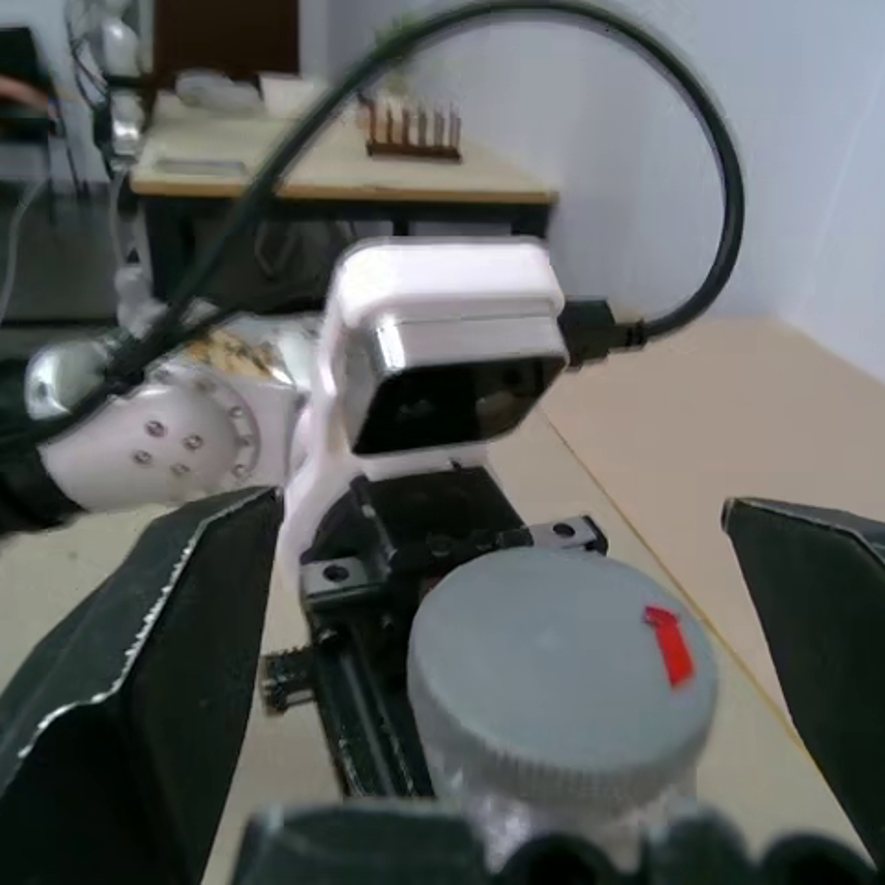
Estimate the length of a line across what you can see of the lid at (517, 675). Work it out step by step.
Physical size ≈ 4.4 cm
Edge pixels: (409, 661), (716, 702)
Apparent size = √((716 − 409)² + (702 − 661)²) = 310 px
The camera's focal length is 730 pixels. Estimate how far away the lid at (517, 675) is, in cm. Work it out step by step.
Depth = focal length × physical size ÷ apparent size = 730 × 4.4 ÷ 310 = 10.4 cm
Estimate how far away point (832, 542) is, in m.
0.080
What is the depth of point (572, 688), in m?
0.101
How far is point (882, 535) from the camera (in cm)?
7.6
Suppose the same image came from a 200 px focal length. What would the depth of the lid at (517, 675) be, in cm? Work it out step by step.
Depth = focal length × physical size ÷ apparent size = 200 × 4.4 ÷ 310 = 2.8 cm
